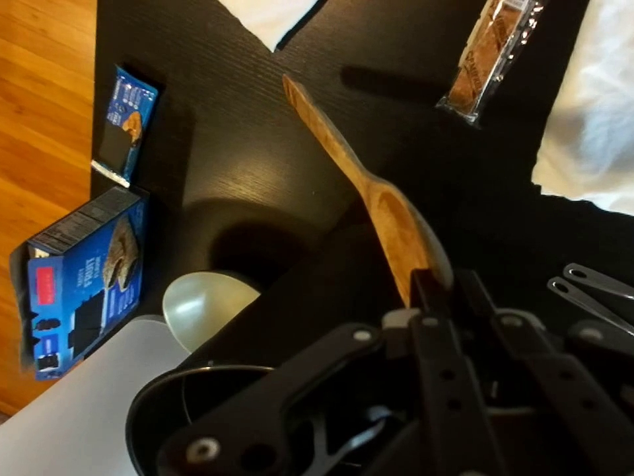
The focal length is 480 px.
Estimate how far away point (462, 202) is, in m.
0.499
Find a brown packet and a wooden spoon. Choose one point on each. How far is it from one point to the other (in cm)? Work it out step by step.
Brown packet: pixel (506, 24), depth ≈ 40.0 cm
Wooden spoon: pixel (410, 242), depth ≈ 17.6 cm
Gap in the image plane ≈ 20.7 cm
Depth gap = 40.0 - 17.6 = 22.4 cm
Distance = √(gap in the image plane² + depth gap²) = √(20.7² + 22.4²) = 30.5 cm
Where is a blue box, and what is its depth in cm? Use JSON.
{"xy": [84, 252], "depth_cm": 50.8}
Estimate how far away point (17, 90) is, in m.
1.432
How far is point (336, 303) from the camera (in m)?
0.397
